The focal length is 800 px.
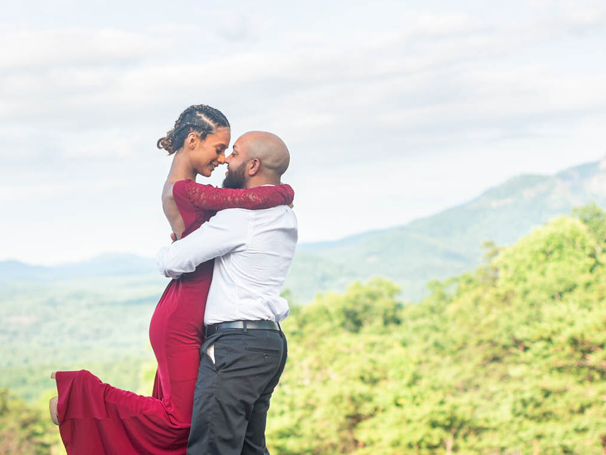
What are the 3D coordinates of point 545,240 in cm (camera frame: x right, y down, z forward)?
(1366, 87, 4814)

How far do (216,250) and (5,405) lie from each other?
4857 cm

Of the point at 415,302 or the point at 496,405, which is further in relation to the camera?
the point at 415,302

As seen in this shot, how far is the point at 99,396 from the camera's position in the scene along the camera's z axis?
14.3 feet

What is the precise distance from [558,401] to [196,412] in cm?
2599

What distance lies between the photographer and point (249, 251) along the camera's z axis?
4178mm

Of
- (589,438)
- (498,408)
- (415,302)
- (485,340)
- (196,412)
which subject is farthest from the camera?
(415,302)

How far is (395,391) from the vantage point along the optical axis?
87.1 feet

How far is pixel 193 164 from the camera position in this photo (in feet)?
14.5

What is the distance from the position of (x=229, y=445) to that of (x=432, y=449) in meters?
23.1

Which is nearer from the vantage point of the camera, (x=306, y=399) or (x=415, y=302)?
(x=306, y=399)

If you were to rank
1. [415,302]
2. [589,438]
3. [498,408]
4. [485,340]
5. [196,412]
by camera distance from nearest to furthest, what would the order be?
1. [196,412]
2. [589,438]
3. [498,408]
4. [485,340]
5. [415,302]

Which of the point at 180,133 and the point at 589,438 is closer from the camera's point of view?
the point at 180,133

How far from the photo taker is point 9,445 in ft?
152

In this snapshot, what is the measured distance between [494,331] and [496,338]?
495 millimetres

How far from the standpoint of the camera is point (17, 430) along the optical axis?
152 ft

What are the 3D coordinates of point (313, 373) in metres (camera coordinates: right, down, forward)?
(0.42, 6.22, 33.88)

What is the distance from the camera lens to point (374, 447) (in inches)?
1049

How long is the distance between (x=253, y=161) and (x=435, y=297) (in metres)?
55.0

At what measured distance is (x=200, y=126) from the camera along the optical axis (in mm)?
4463

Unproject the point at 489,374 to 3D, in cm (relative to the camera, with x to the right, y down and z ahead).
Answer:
(957, 769, 4278)

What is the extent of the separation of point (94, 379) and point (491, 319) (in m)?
41.4

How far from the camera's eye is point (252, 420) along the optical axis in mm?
4273
